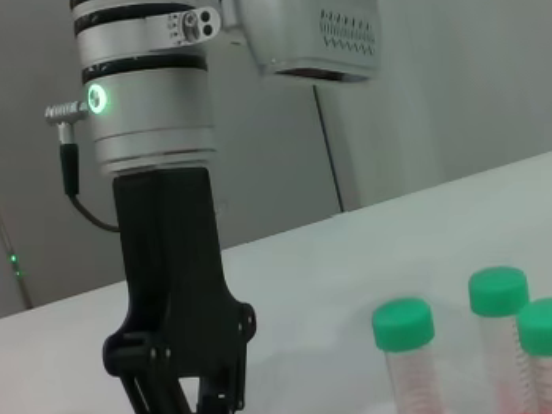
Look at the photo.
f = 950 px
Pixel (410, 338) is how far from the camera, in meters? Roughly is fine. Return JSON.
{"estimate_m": 0.32}
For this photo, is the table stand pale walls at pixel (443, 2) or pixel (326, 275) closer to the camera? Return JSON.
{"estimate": "pixel (326, 275)"}
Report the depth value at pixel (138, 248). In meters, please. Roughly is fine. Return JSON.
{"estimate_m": 0.44}
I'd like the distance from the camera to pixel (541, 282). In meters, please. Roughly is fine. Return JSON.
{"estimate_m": 0.61}
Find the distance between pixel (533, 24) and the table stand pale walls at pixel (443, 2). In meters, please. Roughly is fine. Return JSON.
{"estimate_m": 0.24}
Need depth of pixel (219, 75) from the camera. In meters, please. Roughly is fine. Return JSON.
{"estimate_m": 2.03}
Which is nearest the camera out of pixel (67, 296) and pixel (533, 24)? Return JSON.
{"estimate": "pixel (533, 24)"}
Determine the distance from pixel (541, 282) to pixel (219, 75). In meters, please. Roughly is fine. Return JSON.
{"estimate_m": 1.49}
